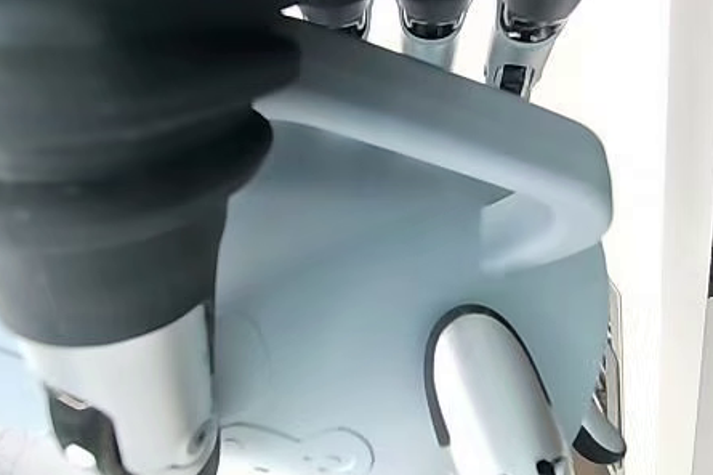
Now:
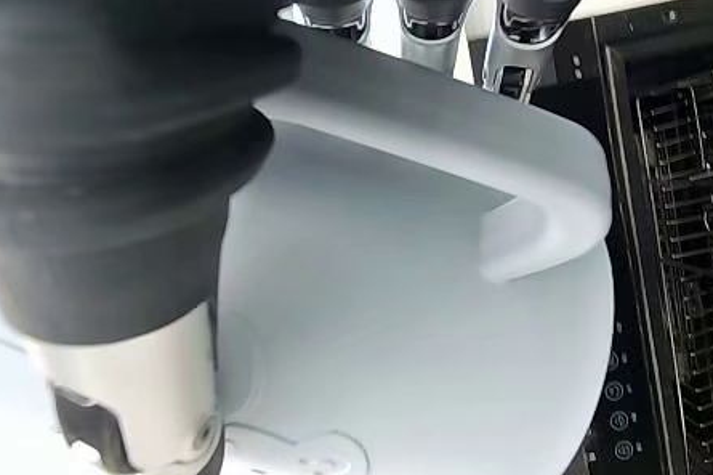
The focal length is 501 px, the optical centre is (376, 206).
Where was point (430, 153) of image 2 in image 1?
moved
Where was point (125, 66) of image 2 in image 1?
on the gripper
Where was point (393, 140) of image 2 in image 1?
moved
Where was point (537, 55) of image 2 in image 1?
on the gripper
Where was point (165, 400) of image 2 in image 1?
on the gripper
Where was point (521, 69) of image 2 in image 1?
on the gripper
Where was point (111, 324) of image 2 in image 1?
on the gripper
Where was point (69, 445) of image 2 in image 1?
on the gripper
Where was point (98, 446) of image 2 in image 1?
on the gripper
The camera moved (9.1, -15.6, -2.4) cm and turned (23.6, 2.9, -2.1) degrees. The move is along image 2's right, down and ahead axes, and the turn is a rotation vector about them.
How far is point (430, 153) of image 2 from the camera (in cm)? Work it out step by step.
Match in image 1: it moved, so can't triangulate
Depth ≈ 7.6 cm
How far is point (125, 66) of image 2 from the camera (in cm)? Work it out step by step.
Match in image 1: it moves with the camera, so can't triangulate
Depth ≈ 4.5 cm
